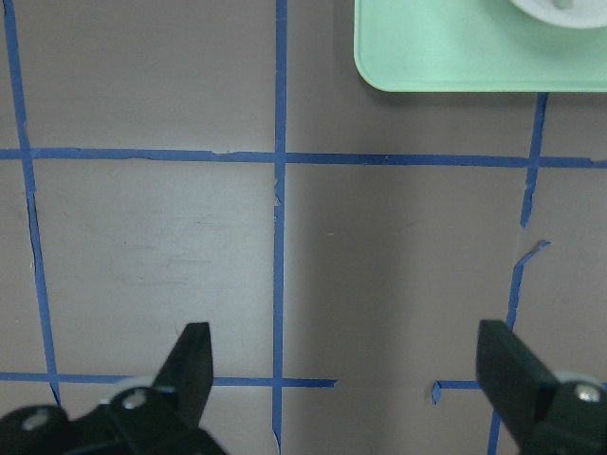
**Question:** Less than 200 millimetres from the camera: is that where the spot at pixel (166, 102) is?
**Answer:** no

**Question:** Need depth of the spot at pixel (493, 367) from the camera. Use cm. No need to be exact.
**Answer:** about 13 centimetres

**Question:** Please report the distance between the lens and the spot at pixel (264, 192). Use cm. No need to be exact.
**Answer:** about 42 centimetres

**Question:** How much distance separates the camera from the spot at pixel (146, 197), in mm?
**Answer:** about 422 millimetres

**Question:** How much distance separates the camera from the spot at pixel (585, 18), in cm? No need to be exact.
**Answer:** about 38 centimetres

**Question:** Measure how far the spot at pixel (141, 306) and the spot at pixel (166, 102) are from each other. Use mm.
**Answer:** about 203 millimetres

